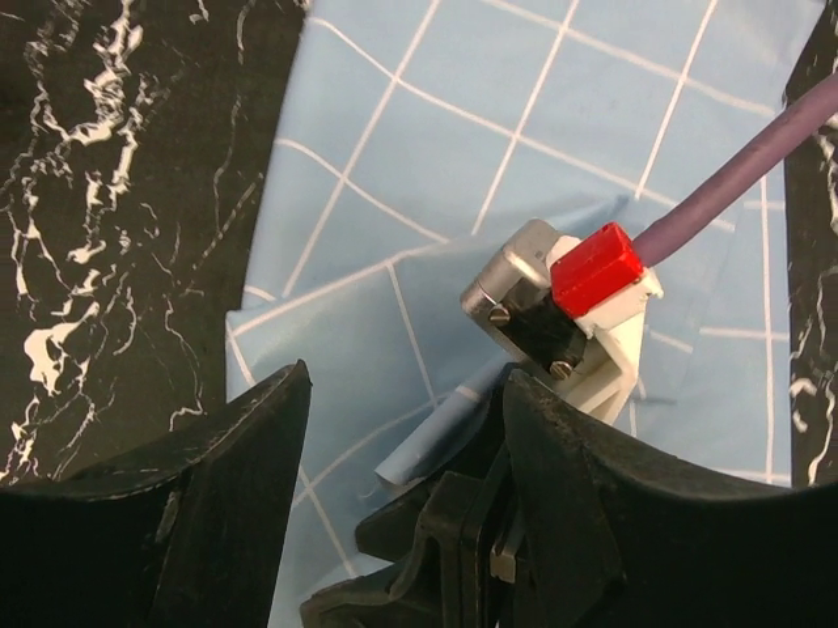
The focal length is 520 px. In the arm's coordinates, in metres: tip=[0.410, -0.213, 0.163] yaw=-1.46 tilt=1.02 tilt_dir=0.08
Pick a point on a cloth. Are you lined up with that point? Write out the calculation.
Cloth: at (443, 123)
Spot straight below the gripper: (399, 387)
Gap right in the image ≈ 0.026 m
Gap up in the image ≈ 0.160 m
Image right, in the arm's axes = (cos(yaw), sin(yaw)) = (cos(-1.46), sin(-1.46)) = (0.111, -0.994)
Image up, in the arm's axes = (-sin(yaw), cos(yaw)) = (0.994, 0.111)
Move = gap right × image right + gap up × image up = 0.026 × (0.111, -0.994) + 0.160 × (0.994, 0.111) = (0.162, -0.008) m
Target = tip + move = (0.410, -0.213) + (0.162, -0.008) = (0.572, -0.221) m
Distance to move = √(0.162² + (-0.008)²) = 0.162 m
Lined up (within 0.02 m)? 0.162 ≥ 0.02, so no
